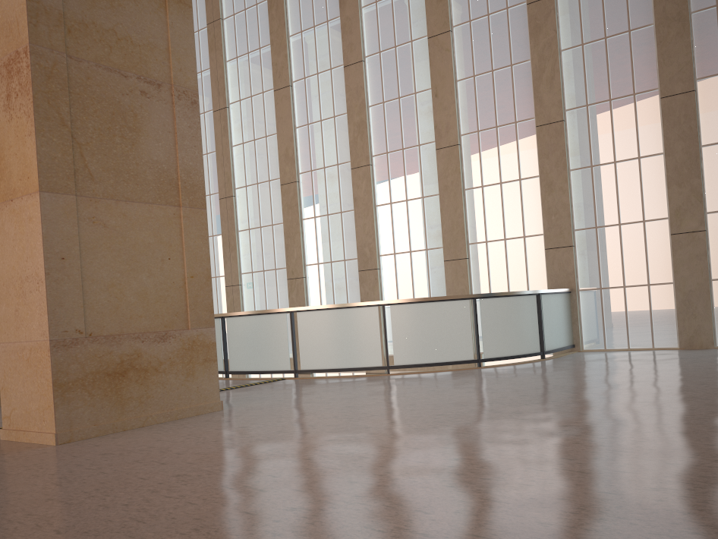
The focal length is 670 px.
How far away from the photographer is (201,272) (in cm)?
1159

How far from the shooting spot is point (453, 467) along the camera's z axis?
627cm

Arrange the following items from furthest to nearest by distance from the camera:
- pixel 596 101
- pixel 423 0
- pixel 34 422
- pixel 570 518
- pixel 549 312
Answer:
pixel 423 0 > pixel 596 101 > pixel 549 312 > pixel 34 422 > pixel 570 518

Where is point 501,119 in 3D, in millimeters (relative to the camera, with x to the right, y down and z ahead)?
(4213, -4423, 20157)

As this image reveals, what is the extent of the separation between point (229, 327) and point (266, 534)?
13.5 m

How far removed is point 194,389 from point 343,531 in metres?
7.10

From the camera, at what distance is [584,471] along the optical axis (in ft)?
18.9

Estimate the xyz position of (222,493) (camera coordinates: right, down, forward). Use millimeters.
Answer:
(-1218, 2003, 5899)

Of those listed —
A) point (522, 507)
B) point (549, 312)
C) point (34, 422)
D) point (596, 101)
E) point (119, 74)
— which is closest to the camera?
point (522, 507)

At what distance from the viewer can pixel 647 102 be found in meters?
17.8

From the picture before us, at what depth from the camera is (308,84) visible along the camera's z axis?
2453cm

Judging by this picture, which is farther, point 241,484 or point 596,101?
point 596,101

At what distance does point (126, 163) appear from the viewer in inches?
419

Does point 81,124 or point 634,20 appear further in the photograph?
point 634,20

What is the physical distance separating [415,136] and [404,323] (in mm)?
8216

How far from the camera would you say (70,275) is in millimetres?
9620

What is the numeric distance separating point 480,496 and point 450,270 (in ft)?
52.0

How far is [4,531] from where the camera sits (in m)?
5.21

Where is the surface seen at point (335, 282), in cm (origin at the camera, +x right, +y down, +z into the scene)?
(-85, 48, 2375)

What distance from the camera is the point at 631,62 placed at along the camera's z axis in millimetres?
17991

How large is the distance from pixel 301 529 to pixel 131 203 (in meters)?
7.29

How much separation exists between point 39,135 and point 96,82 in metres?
1.38

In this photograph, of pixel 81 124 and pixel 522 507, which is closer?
pixel 522 507
